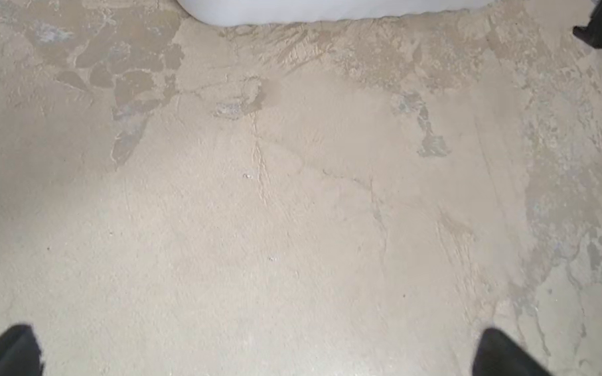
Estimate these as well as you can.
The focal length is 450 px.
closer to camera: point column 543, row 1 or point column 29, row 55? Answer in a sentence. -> When point column 543, row 1 and point column 29, row 55 are compared by distance to the camera, the closer is point column 29, row 55.
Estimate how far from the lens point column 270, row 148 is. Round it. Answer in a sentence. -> Relative to the camera, point column 270, row 148 sits at a depth of 32 centimetres.
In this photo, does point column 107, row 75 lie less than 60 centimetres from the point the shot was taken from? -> yep
